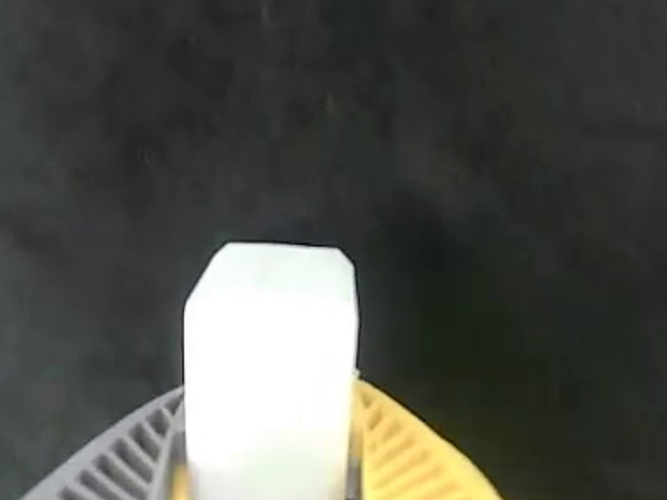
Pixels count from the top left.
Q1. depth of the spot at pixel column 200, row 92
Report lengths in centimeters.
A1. 11.9 cm.

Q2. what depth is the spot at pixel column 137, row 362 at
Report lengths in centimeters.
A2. 12.4 cm.

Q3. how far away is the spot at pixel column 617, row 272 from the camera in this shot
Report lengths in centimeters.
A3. 12.3 cm.

